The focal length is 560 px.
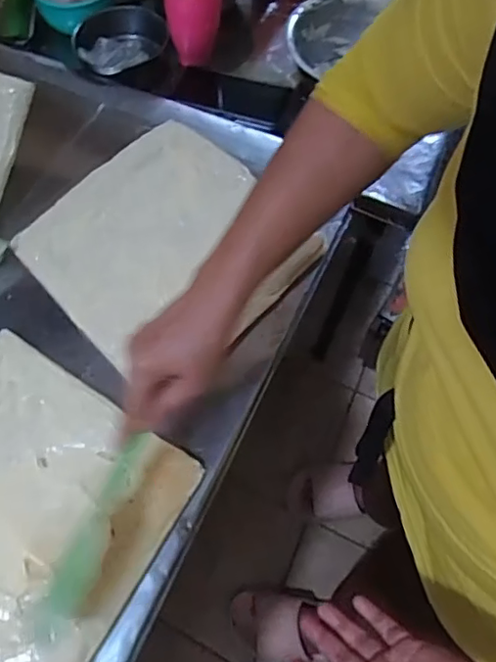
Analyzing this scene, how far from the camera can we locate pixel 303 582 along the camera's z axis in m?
1.213

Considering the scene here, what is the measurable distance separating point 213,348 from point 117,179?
0.284 metres

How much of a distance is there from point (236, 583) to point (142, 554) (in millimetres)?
782

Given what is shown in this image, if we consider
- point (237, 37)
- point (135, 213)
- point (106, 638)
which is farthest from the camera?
point (237, 37)

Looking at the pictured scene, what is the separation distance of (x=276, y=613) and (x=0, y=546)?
2.623ft

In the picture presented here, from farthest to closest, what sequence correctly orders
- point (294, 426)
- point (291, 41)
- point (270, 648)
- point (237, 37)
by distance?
1. point (294, 426)
2. point (270, 648)
3. point (237, 37)
4. point (291, 41)

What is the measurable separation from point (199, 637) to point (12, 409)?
2.724 ft

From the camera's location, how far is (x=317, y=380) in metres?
1.431

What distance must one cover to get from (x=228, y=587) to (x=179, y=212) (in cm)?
86.8

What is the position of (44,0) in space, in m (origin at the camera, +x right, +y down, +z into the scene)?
(-0.306, -0.499, 0.771)

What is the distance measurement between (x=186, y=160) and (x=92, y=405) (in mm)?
294

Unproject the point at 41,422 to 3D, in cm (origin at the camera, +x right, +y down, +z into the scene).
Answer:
(-19.3, 8.4, 52.1)

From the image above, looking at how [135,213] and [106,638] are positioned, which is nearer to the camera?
[106,638]

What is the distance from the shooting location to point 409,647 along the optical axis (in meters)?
0.455

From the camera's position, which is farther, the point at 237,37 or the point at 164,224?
the point at 237,37

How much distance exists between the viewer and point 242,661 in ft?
3.811

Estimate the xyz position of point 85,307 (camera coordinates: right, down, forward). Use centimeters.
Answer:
(-16.6, -2.5, 56.2)

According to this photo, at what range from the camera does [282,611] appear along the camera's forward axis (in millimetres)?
1152

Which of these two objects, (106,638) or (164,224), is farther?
(164,224)

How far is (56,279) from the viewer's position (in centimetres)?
57.1

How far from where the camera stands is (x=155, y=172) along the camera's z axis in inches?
24.17

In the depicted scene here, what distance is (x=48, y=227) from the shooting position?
58.5 centimetres

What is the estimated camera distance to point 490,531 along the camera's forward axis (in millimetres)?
362
